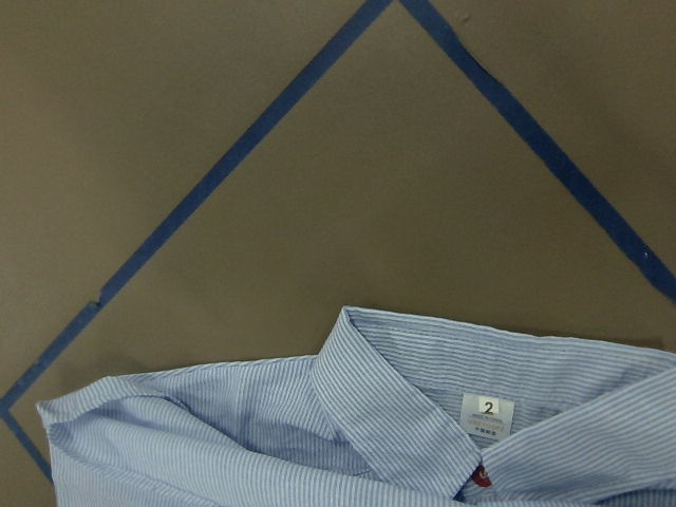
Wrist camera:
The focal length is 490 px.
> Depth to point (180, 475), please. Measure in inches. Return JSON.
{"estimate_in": 11.1}
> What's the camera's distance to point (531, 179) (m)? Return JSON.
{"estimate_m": 0.237}
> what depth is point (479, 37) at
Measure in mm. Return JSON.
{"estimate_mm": 235}
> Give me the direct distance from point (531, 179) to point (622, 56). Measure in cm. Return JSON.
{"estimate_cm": 6.6}
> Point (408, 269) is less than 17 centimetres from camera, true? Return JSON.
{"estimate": false}
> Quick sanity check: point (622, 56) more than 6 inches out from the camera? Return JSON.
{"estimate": true}
